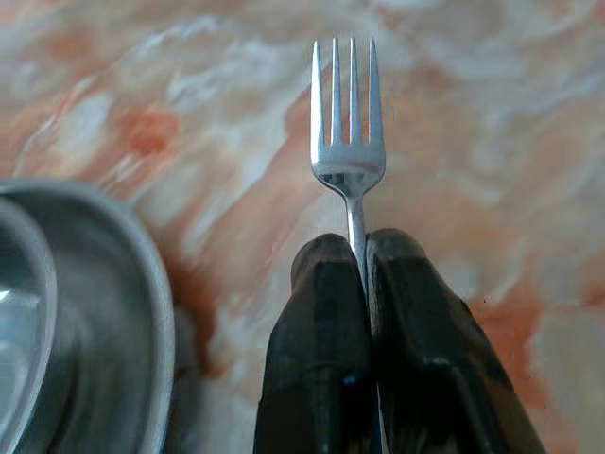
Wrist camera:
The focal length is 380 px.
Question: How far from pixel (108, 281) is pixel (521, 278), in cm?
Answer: ~17.8 cm

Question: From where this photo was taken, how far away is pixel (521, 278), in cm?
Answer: It's roughly 15.2 cm from the lens.

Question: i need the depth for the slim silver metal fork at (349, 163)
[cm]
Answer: Roughly 12.5 cm.

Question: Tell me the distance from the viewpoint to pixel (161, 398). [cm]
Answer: Roughly 12.0 cm from the viewpoint.

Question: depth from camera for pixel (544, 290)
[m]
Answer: Its depth is about 0.148 m.

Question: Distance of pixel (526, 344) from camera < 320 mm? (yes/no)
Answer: yes

